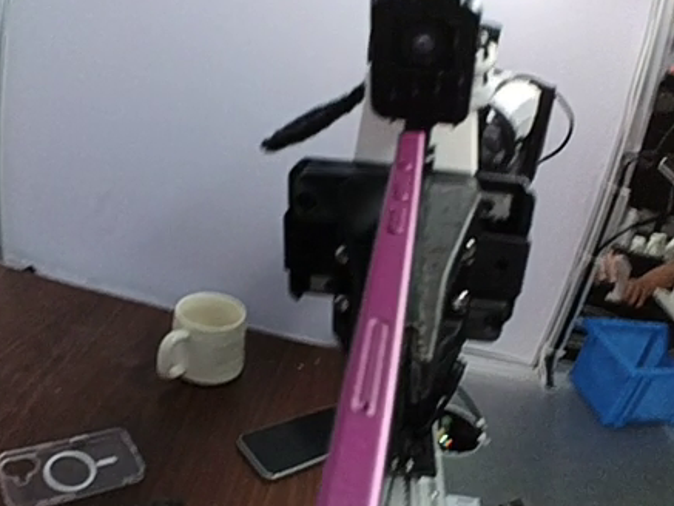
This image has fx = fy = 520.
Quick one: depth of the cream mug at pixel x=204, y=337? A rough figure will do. About 61 centimetres.
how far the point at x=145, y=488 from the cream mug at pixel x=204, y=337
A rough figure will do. About 20 centimetres.
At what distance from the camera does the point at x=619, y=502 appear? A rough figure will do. About 54 centimetres.
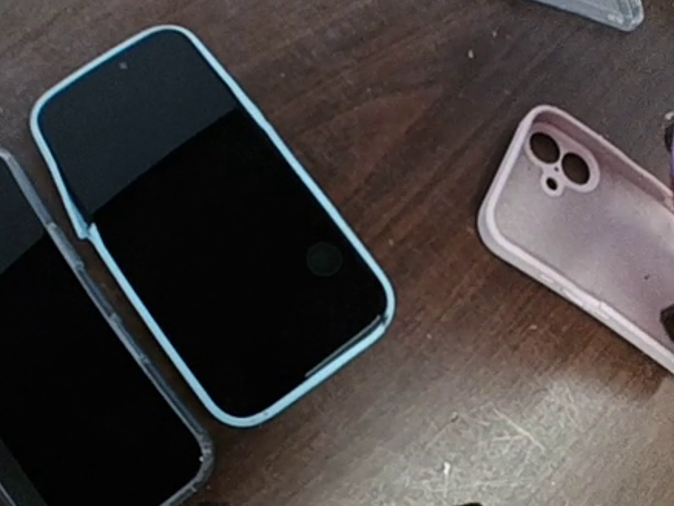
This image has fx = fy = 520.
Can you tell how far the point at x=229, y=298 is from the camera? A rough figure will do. About 17 centimetres.
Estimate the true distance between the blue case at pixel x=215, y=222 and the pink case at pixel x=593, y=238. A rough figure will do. About 16 centimetres.
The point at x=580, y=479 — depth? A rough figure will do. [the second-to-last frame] About 58 centimetres.
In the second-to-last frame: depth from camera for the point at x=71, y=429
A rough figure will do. About 51 centimetres.
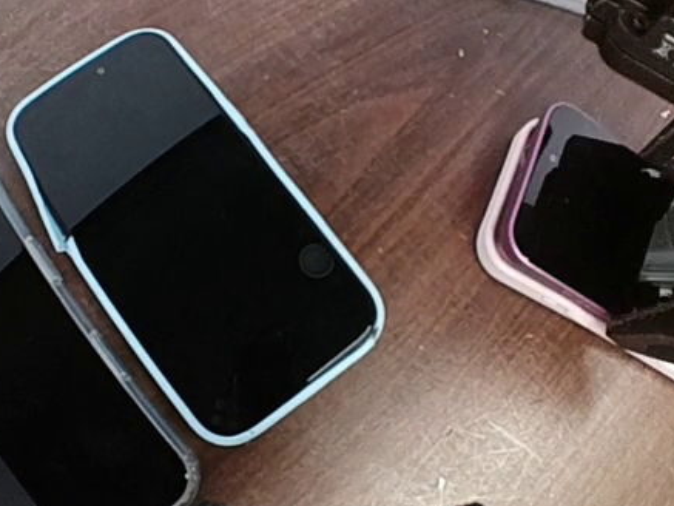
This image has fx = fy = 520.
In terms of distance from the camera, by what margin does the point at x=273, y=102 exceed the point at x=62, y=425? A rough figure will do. About 5 centimetres.
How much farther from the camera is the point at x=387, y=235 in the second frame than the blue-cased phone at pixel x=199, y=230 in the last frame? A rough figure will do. 3 centimetres.
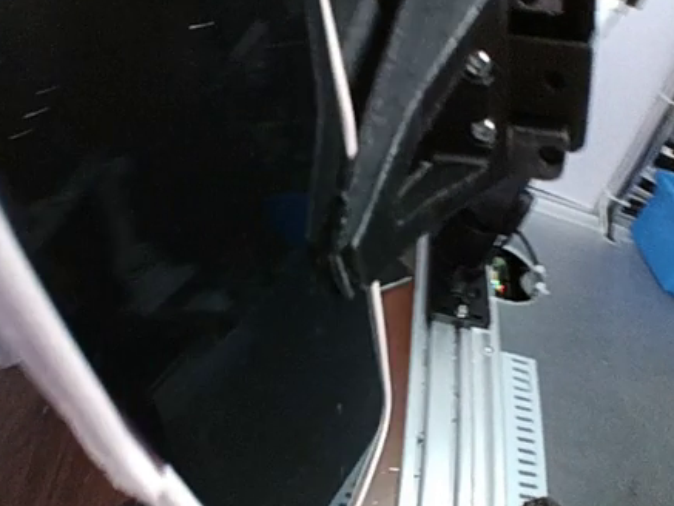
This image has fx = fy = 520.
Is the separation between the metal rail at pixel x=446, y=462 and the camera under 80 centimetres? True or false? True.
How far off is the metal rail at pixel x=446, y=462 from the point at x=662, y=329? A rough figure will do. About 38 centimetres.
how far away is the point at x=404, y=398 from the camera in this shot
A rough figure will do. About 43 centimetres.
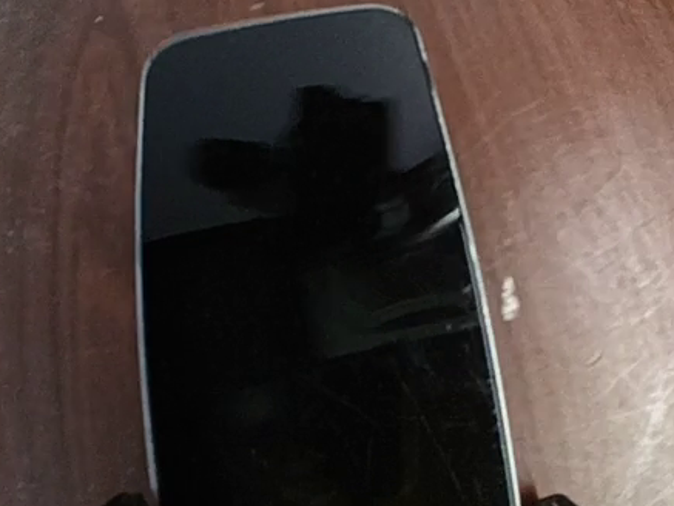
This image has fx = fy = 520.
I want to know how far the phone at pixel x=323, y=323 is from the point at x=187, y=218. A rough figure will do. About 4 centimetres.
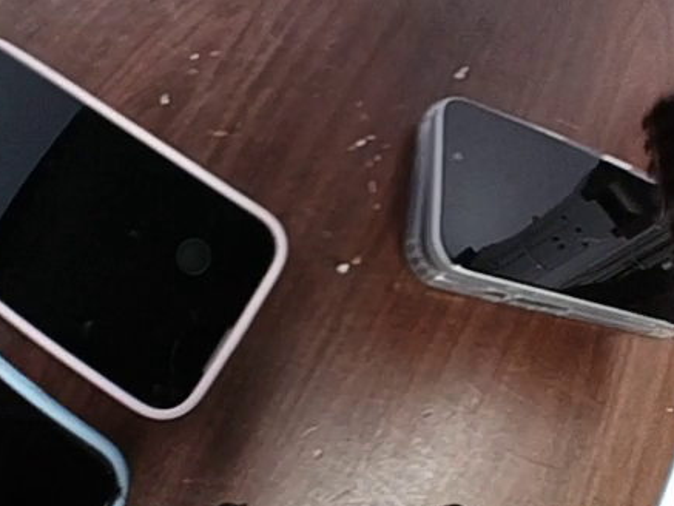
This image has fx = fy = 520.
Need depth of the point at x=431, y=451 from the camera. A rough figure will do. About 17 centimetres.
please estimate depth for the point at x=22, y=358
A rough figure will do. About 15 centimetres.
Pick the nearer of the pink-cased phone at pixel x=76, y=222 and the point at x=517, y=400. The pink-cased phone at pixel x=76, y=222.
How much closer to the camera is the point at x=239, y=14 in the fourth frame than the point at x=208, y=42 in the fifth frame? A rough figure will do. 7 centimetres.
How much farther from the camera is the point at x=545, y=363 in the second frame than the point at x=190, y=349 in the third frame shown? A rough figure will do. 3 centimetres.
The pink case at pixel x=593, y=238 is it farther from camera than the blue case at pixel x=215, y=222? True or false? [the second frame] True.
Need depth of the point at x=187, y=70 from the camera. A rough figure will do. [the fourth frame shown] About 6 centimetres.
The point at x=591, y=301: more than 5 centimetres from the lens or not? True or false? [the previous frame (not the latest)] True.
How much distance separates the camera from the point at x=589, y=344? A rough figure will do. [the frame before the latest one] About 10 centimetres.
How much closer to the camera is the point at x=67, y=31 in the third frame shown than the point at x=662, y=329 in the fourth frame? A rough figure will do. 37 centimetres.
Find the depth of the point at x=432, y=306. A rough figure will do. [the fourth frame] About 50 centimetres.
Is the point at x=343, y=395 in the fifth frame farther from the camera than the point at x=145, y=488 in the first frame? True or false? False.
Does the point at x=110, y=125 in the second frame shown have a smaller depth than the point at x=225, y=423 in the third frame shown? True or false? False.
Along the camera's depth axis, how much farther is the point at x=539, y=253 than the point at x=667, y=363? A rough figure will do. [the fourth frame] About 10 centimetres.
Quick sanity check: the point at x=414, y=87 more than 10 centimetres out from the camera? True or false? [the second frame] True.
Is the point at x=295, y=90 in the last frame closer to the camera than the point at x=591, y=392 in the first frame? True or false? True.
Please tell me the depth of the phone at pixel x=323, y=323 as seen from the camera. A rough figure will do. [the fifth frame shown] About 11 centimetres.
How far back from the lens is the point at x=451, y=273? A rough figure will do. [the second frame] About 20 centimetres.
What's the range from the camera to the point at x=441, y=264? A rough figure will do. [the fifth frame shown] About 11 centimetres.
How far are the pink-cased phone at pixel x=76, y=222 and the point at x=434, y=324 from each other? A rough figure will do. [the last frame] About 13 centimetres.
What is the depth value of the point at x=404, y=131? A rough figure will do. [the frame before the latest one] About 12 centimetres.
